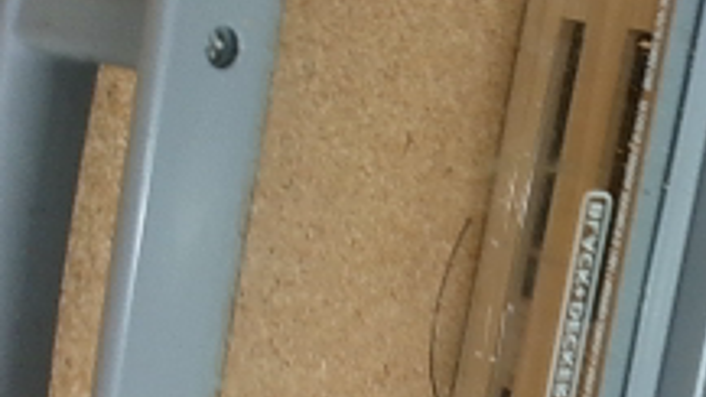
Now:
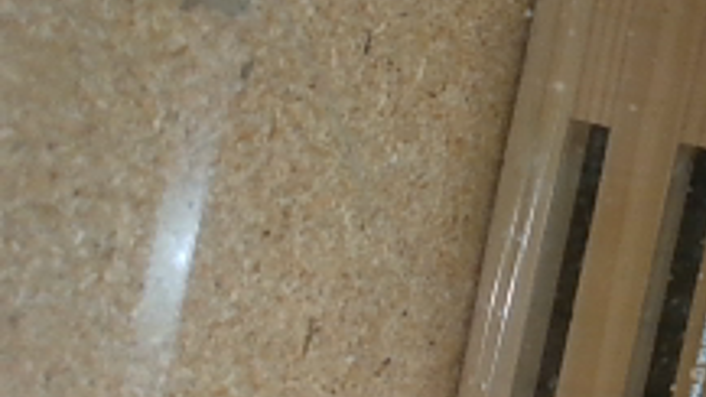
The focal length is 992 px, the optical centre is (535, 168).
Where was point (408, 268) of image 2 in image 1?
[462, 110]
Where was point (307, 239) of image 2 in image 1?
[407, 82]
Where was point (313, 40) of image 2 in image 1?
out of view
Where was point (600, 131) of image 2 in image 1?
[578, 27]
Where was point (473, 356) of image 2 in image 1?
[500, 174]
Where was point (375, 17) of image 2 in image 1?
out of view
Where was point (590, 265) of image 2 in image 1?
[575, 108]
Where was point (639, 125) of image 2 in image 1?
[604, 18]
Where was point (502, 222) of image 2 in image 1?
[518, 87]
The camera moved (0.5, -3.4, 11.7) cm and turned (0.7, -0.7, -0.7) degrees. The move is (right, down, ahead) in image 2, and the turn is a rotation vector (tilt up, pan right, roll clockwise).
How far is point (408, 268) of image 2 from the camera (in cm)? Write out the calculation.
Same point in image 1: (462, 110)
Lens distortion: small
Without the rotation = (462, 110) rotated by (-0.7, 0.7, 0.7) degrees = (475, 121)
Shift in y = 121 − 268 = -147 px
Pixels from centre = 121 − 168 = -47 px
Depth = (focal length × move down − pixels from centre × move ahead) ÷ shift = (992 × (-3.4) − (-47) × 11.7) ÷ (-147) = (-3372.8 − (-549.9)) ÷ (-147) = -2822.9 ÷ (-147) = 19.2 cm
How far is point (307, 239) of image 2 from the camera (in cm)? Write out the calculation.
Same point in image 1: (407, 82)
Lens distortion: small
Without the rotation = (407, 82) rotated by (-0.7, 0.7, 0.7) degrees = (420, 93)
Shift in y = 93 − 239 = -146 px
Pixels from centre = 93 − 168 = -75 px
Depth = (focal length × move down − pixels from centre × move ahead) ÷ shift = (992 × (-3.4) − (-75) × 11.7) ÷ (-146) = (-3372.8 − (-877.5)) ÷ (-146) = -2495.3 ÷ (-146) = 17.1 cm
